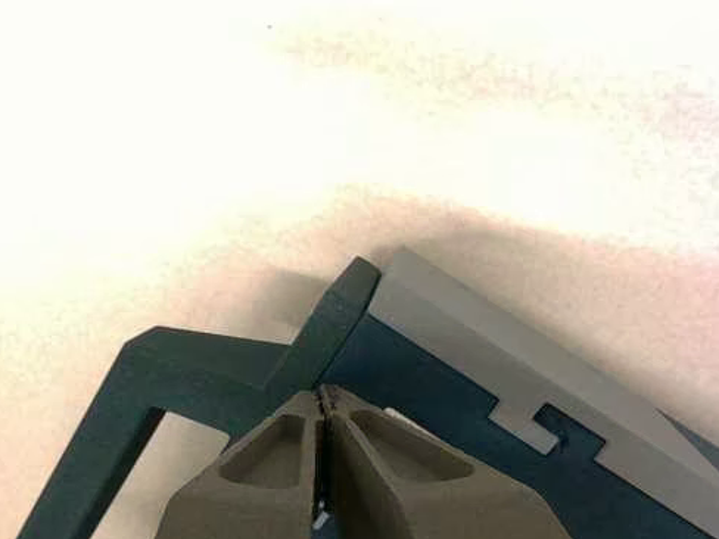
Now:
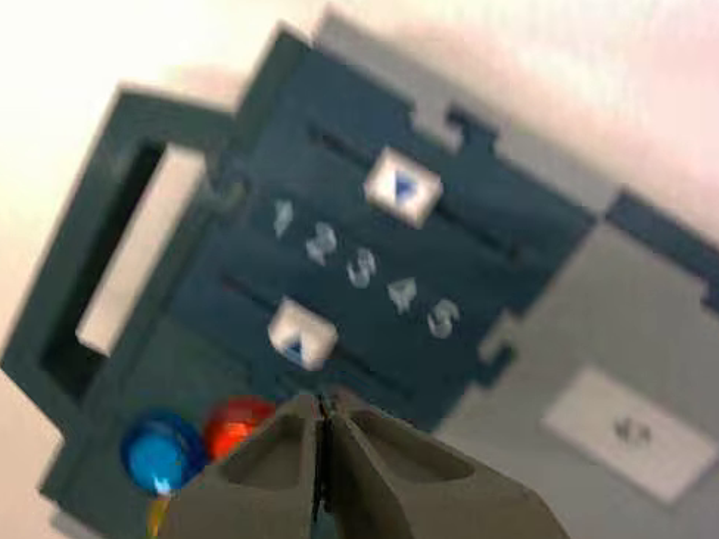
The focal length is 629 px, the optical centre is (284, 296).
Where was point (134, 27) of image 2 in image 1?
[146, 205]
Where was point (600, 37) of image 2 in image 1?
[685, 252]
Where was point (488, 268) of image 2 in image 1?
out of view
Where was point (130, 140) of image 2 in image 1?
[137, 400]
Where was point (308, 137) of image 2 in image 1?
hidden
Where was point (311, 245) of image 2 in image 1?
hidden
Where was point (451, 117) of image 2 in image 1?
[539, 407]
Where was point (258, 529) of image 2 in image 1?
on the gripper
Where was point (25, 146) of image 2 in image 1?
[17, 324]
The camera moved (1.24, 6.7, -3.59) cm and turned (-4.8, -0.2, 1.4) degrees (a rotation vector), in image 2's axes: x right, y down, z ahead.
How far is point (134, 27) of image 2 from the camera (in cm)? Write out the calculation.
In image 1: (146, 205)
Lens distortion: small
Corrected for the turn = (146, 205) rotated by (4.8, 0.2, -1.4) degrees = (143, 154)
Parallax in y = 154 - 27 = 127 px
Pixels from centre = 154 - 296 = -142 px
Depth = (focal length * move down - pixels from centre * move ahead) / parallax = (629 * 6.7 - (-142) * (-3.59)) / 127 = (4214.3 - 509.78) / 127 = 3704.52 / 127 = 29.2 cm
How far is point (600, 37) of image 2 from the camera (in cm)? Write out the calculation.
In image 1: (685, 252)
Lens distortion: small
Corrected for the turn = (685, 252) rotated by (4.8, 0.2, -1.4) degrees = (690, 188)
Parallax in y = 188 - 37 = 151 px
Pixels from centre = 188 - 296 = -108 px
Depth = (focal length * move down - pixels from centre * move ahead) / parallax = (629 * 6.7 - (-108) * (-3.59)) / 151 = (4214.3 - 387.72) / 151 = 3826.58 / 151 = 25.3 cm
